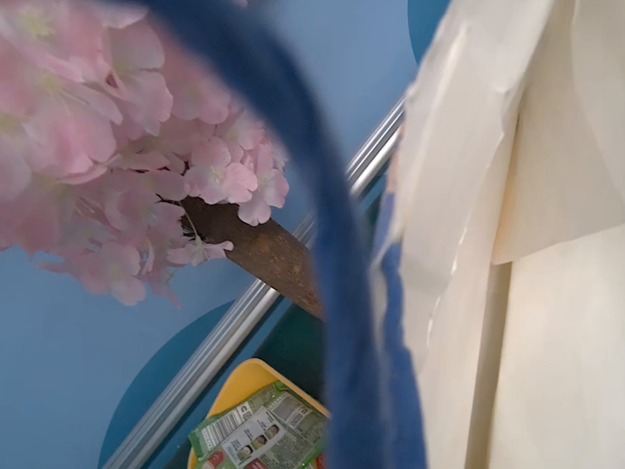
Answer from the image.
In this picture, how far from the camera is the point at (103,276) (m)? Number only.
0.255
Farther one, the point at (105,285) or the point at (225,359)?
point at (225,359)
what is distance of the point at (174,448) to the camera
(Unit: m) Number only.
0.651
